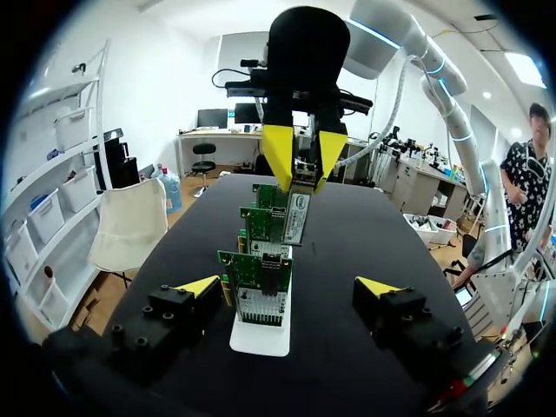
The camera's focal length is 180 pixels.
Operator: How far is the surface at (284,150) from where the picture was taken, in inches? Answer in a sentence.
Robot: The surface at (284,150) appears at a camera distance of 4.2 inches.
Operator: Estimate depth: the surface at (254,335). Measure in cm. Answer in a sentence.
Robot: From the viewpoint of this photo, the surface at (254,335) is 20.6 centimetres away.
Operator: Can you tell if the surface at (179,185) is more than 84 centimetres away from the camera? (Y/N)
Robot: Y
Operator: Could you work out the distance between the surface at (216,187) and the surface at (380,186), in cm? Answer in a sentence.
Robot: The 3D distance between the surface at (216,187) and the surface at (380,186) comes to 238.8 centimetres.
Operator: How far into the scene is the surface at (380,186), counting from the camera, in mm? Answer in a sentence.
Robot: The camera is separated from the surface at (380,186) by 2363 millimetres.
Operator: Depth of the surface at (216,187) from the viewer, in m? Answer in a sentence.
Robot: The z-distance from the camera to the surface at (216,187) is 0.618 metres.
